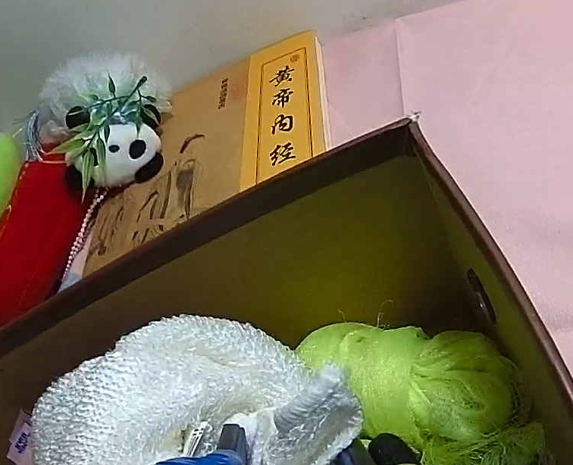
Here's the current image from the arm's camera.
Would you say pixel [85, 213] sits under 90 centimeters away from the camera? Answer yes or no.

Yes.

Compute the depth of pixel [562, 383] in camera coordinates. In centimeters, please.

About 10.2 centimeters.

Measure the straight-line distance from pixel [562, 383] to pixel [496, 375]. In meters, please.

About 0.062 meters.

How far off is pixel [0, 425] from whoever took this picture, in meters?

About 0.232 meters.

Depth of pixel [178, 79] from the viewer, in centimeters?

About 46.0 centimeters.

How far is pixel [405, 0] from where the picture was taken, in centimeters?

About 39.9 centimeters.

